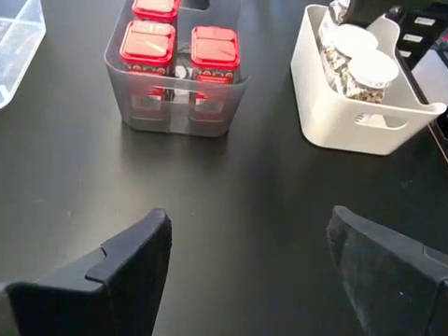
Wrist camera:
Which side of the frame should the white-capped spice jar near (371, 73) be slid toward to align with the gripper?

Left

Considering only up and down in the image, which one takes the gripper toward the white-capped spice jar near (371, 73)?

Up

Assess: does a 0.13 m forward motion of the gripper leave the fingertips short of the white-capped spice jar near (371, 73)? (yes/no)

Yes

